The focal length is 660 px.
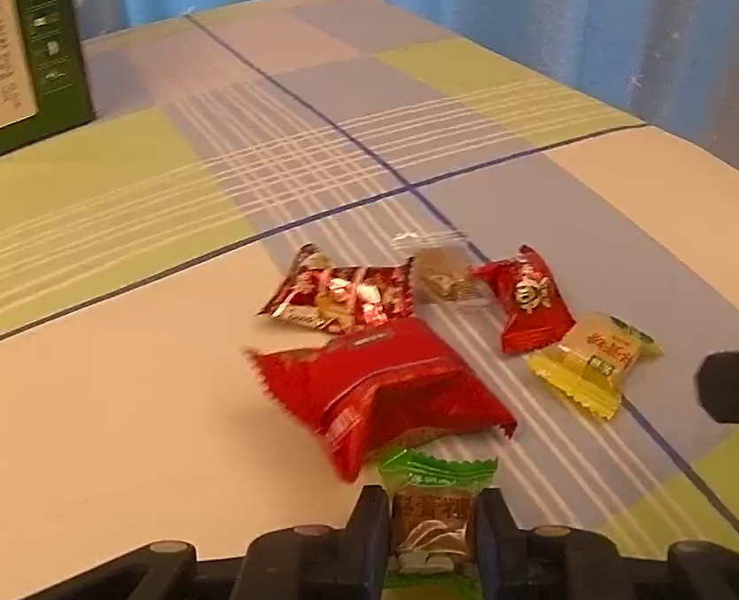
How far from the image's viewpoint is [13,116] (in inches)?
13.50

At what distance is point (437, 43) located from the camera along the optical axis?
45.4 cm

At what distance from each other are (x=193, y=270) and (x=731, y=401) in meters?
0.197

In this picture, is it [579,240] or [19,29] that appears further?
[19,29]

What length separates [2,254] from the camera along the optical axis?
270 millimetres

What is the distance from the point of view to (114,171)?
0.321 m

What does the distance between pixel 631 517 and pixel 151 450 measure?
0.468 ft

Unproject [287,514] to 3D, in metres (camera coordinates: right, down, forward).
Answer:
(-0.023, 0.058, 0.173)

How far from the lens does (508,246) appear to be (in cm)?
26.2

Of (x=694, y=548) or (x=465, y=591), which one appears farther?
(x=465, y=591)

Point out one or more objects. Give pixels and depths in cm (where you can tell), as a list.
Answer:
- yellow candy [594, 365]: 19.7 cm
- clear-wrapped brown candy [445, 279]
- red-and-silver candy [336, 296]: 22.3 cm
- large red packet [387, 393]: 16.9 cm
- green-wrapped candy [433, 523]: 13.6 cm
- small red candy [528, 305]: 21.4 cm

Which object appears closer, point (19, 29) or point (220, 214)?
point (220, 214)

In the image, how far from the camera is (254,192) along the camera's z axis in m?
0.297

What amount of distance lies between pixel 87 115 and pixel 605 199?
301 mm

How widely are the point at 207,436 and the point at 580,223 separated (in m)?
0.178

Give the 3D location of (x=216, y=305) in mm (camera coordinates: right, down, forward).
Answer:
(-56, 2, 238)

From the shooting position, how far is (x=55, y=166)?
330 millimetres

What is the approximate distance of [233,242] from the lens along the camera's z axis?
0.880 ft
